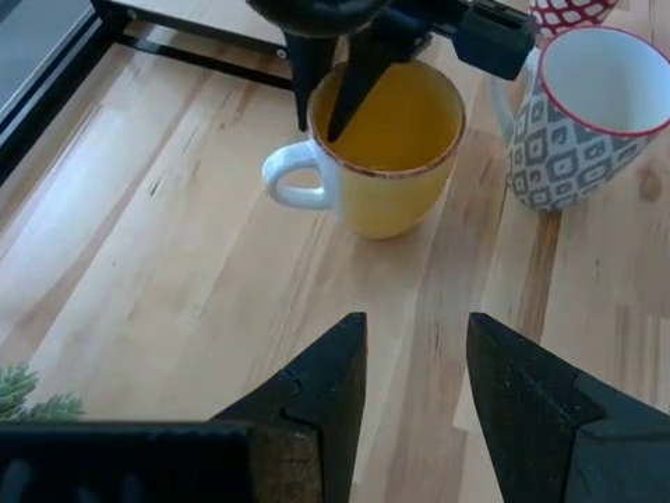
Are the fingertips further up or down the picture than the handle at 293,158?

Down.

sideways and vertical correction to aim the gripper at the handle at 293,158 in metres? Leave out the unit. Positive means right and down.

(-0.060, -0.020)

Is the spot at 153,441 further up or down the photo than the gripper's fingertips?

Down.

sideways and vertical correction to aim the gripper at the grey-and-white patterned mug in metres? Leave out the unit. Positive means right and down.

(0.136, -0.053)

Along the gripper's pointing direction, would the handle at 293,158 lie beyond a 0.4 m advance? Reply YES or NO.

NO.

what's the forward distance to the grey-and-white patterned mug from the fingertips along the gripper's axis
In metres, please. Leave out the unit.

0.220

